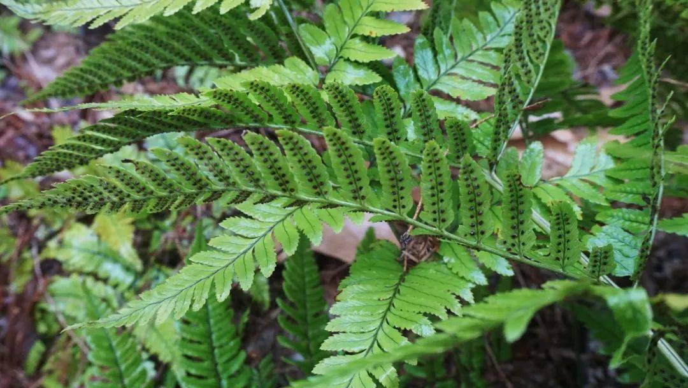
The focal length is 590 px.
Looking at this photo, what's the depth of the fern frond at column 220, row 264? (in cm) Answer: about 30.7 cm
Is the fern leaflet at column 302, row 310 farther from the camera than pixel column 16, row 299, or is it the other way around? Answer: pixel column 16, row 299
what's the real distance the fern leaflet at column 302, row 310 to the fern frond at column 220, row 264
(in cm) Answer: about 12.2 cm
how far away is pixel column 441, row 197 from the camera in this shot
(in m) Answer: about 0.292 m
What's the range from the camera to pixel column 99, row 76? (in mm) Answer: about 377 mm
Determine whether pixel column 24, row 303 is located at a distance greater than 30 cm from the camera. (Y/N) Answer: Y
